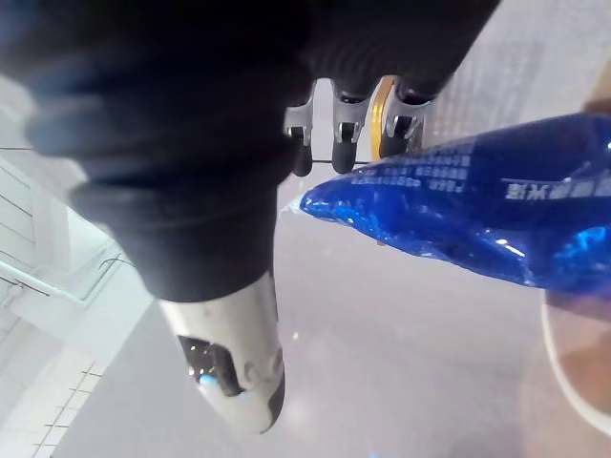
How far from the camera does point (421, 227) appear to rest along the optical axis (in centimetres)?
9.0

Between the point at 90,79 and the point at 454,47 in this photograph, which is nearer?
the point at 90,79

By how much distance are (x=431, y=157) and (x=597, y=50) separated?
384 millimetres

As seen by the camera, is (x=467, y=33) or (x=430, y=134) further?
(x=430, y=134)

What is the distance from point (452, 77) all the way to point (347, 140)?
11.68 inches

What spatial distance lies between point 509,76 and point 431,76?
369 millimetres

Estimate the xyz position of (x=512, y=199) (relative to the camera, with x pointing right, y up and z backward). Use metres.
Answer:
(0.057, 0.010, -0.077)

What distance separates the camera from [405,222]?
9.0 cm

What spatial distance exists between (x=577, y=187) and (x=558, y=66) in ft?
1.255

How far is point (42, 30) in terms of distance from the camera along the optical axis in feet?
0.102

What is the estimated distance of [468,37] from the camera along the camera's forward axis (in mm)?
75

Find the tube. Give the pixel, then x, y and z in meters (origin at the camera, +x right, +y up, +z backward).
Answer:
[478,205], at (0.050, 0.009, -0.079)

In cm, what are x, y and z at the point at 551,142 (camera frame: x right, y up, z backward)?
(7.0, 2.7, -7.9)

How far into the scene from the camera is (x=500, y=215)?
0.259 feet

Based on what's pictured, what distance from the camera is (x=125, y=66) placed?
36 mm

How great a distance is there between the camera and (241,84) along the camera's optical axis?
0.045 m

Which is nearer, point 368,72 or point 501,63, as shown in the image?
point 368,72

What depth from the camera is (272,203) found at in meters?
0.063
